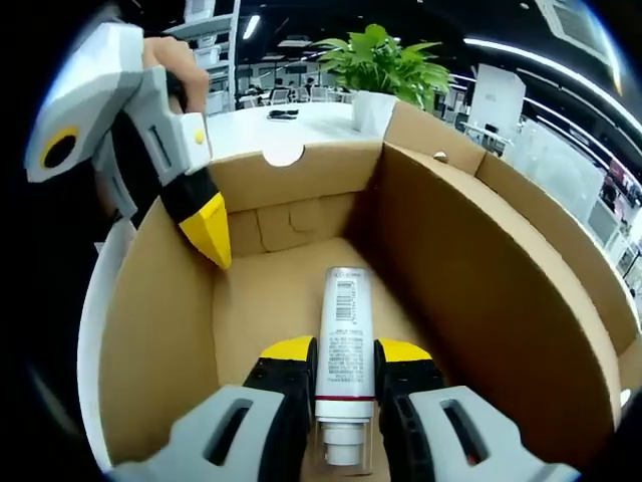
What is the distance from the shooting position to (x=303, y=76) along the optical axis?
3337 millimetres

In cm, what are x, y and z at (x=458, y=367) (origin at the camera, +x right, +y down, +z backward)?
(8.5, 8.4, -11.0)

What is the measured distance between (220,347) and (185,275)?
54 millimetres

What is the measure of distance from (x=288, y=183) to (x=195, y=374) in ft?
0.44

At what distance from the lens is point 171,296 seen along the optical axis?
81 millimetres

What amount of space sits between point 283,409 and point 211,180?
0.12m

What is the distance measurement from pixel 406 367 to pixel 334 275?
0.07 m

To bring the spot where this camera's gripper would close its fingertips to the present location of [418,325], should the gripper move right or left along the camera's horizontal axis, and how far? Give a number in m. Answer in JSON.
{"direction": "right", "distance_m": 0.048}

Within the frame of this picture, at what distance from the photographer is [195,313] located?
10.4cm

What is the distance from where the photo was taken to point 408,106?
135 mm

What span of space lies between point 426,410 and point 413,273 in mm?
112

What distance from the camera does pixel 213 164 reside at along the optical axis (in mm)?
108

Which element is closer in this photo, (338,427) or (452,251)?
(338,427)

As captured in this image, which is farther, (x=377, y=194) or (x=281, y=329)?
(x=377, y=194)

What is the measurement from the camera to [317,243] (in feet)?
0.63

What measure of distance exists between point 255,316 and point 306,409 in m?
0.09

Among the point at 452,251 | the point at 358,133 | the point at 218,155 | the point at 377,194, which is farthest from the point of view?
the point at 358,133

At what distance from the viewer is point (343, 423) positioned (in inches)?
2.70

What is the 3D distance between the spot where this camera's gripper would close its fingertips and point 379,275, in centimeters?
5.7

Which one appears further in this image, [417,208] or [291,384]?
[417,208]

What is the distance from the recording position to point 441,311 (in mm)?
126

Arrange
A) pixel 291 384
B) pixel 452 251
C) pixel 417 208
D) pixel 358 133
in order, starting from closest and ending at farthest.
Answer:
pixel 291 384, pixel 452 251, pixel 417 208, pixel 358 133

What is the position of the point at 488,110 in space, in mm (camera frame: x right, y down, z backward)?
(3504, -3105, -3166)

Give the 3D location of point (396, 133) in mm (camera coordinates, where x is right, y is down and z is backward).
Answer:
(48, -90, -147)

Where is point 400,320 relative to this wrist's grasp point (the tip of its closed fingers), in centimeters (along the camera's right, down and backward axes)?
(3.5, -0.1, -1.3)

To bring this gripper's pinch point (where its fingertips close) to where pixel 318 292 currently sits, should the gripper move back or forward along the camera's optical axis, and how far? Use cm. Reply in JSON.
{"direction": "forward", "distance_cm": 2.7}

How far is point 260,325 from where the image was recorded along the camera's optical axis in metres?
0.13
